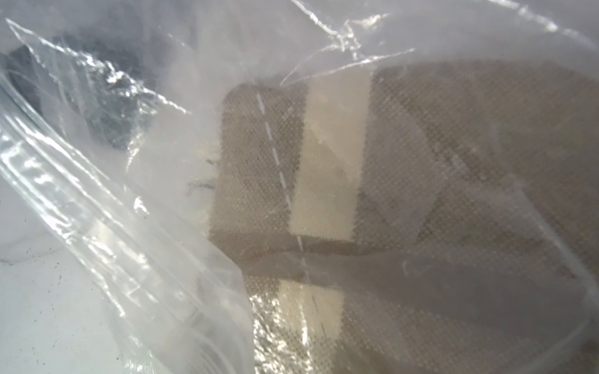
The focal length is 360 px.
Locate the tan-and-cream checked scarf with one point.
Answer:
(504,174)

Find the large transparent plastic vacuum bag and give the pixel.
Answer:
(85, 218)

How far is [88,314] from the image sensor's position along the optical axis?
291mm

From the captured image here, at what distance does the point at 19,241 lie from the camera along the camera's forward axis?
1.099ft

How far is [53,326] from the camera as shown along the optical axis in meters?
0.297

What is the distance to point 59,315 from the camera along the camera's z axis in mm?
298

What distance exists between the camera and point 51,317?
300 millimetres

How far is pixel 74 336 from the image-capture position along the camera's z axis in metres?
0.288
